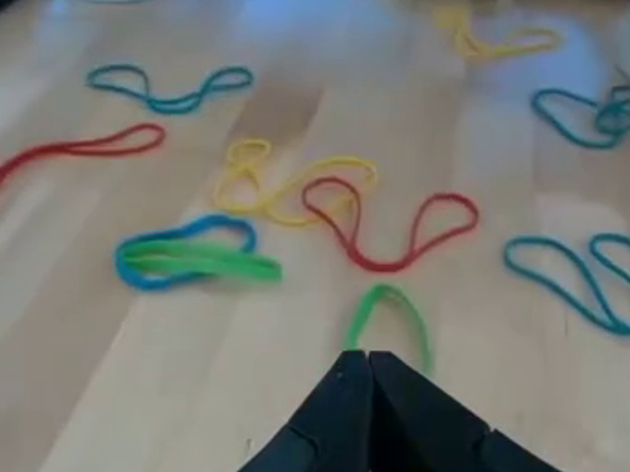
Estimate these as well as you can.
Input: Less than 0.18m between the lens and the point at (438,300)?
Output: Nope.
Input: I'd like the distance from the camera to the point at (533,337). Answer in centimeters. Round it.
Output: Estimated at 27cm.
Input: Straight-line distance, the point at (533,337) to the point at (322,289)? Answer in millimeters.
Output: Looks like 99mm.
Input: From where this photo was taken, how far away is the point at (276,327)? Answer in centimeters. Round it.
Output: Roughly 27cm.
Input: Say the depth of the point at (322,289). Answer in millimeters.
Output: Looks like 286mm.
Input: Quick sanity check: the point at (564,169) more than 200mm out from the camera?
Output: Yep.
